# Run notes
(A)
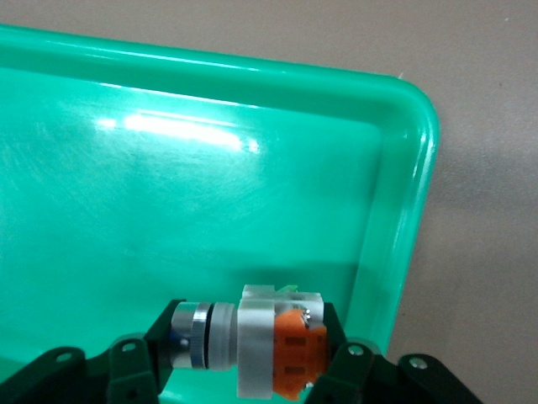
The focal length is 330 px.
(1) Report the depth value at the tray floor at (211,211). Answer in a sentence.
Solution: The tray floor at (211,211) lies at roughly 20.4 centimetres from the camera.
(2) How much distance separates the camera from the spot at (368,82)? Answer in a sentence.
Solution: Along the camera's viewing axis, the spot at (368,82) is 15.8 centimetres out.
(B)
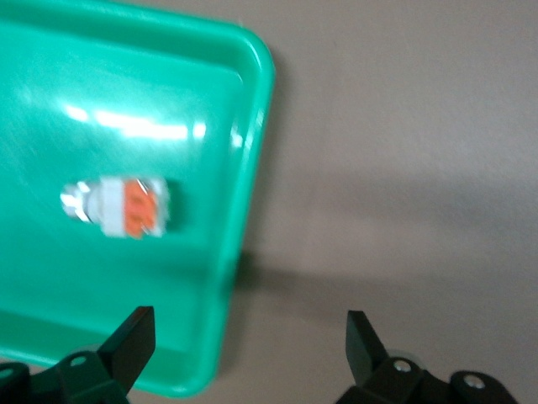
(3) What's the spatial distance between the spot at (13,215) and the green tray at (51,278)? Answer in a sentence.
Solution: The 3D distance between the spot at (13,215) and the green tray at (51,278) comes to 5.4 centimetres.
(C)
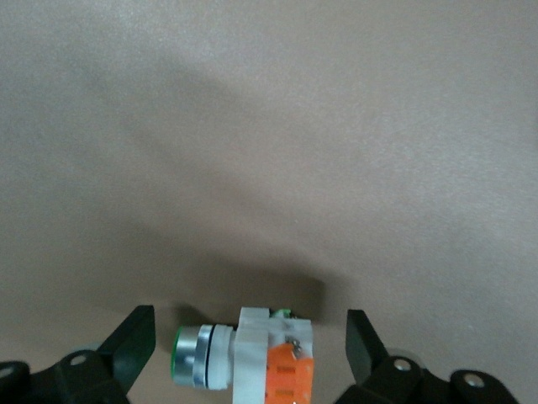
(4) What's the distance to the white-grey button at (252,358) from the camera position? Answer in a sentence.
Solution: The white-grey button at (252,358) lies at roughly 13.2 centimetres from the camera.
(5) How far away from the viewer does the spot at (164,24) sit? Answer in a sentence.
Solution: In camera coordinates, the spot at (164,24) has a depth of 13.4 centimetres.
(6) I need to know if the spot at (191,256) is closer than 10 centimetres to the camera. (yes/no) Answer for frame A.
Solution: No
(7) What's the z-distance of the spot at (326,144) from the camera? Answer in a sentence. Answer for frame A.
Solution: The photo places the spot at (326,144) at a depth of 18.8 centimetres.
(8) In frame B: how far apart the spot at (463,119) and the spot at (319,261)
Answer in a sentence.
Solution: The real-world distance between the spot at (463,119) and the spot at (319,261) is approximately 13.4 centimetres.
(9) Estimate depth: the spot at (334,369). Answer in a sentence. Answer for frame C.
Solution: Seen from the camera, the spot at (334,369) lies at a depth of 16.4 centimetres.
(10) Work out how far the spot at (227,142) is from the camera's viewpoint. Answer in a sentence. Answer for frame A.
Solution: Seen from the camera, the spot at (227,142) lies at a depth of 19.6 centimetres.
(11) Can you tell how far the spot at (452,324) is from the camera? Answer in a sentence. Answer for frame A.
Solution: Measured from the camera, the spot at (452,324) is 19.7 centimetres away.
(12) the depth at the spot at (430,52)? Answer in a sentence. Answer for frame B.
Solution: In camera coordinates, the spot at (430,52) has a depth of 20.7 centimetres.
